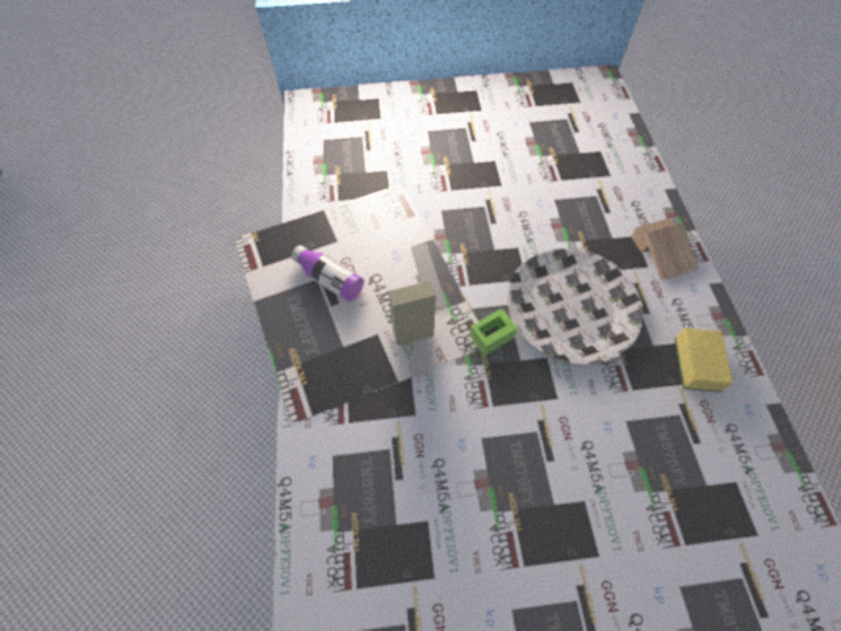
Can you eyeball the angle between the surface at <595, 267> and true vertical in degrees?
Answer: 66
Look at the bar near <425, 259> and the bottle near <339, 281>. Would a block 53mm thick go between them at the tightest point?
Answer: Yes
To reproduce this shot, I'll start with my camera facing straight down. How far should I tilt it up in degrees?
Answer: 29
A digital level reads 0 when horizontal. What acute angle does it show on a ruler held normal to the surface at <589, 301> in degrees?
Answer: 90
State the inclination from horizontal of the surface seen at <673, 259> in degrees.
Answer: 22
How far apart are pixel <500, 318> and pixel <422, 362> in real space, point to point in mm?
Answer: 147
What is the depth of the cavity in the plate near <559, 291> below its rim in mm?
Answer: 17
